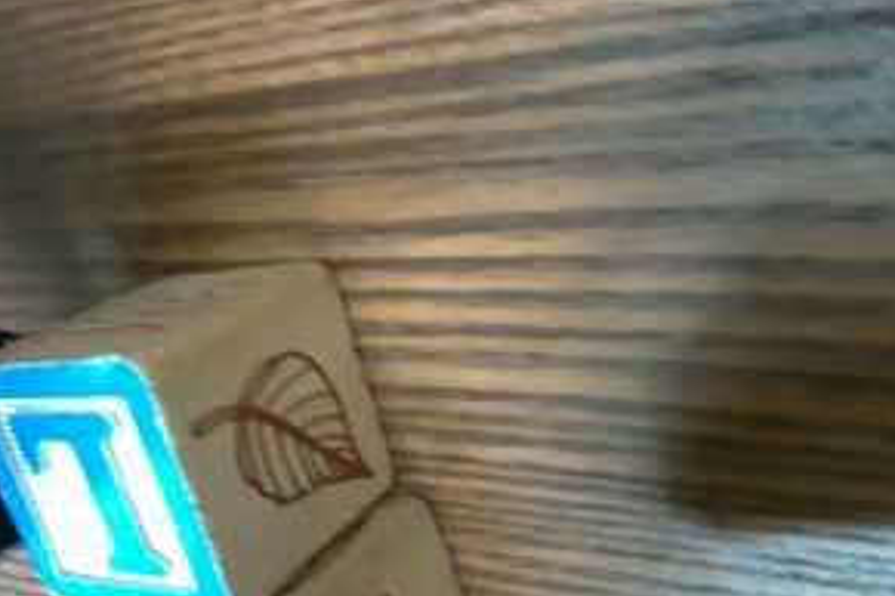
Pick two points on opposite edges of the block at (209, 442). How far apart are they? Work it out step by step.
Physical size ≈ 4.0 cm
Opposite edges: (18, 524), (362, 378)
Size in pixels = √((362 - 18)² + (524 - 378)²) = 374 px
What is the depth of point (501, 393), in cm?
11.5
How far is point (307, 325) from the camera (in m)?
0.113
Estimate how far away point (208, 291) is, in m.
0.116
